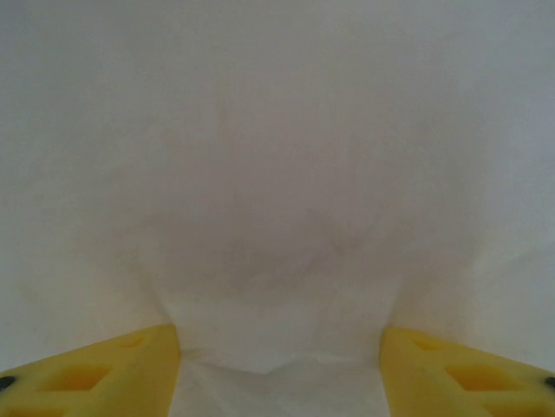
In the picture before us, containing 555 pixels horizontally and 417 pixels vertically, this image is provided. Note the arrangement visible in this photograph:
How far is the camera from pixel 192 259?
0.273 feet

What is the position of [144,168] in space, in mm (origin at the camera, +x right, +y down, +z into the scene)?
(-30, -10, 77)

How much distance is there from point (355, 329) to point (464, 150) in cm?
4.9

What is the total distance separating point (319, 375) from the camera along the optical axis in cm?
8.9

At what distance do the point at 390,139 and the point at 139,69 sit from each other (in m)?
0.055

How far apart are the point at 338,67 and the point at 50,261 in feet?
0.271

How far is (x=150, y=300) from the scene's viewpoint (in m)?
0.087

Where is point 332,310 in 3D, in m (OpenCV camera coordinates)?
(0.014, 0.024, 0.084)

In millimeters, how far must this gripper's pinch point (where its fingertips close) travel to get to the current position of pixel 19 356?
73

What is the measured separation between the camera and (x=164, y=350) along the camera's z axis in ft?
0.270

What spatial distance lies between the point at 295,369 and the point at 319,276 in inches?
1.05

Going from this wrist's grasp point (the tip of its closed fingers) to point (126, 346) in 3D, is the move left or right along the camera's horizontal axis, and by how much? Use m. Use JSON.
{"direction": "left", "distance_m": 0.035}

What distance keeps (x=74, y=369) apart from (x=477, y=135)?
3.82 inches

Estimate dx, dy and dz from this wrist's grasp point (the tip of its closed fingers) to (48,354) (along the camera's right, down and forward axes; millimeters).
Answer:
(-64, 4, 1)

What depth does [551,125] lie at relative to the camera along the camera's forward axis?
2.78 inches

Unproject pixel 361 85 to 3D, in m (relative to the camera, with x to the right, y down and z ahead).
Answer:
(0.017, -0.026, 0.070)

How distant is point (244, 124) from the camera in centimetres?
7.3

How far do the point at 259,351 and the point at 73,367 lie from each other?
0.042 metres

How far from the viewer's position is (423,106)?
0.070 metres

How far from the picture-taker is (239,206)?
78 mm

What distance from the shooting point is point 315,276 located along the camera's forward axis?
82mm

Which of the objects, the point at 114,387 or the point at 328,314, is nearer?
the point at 114,387
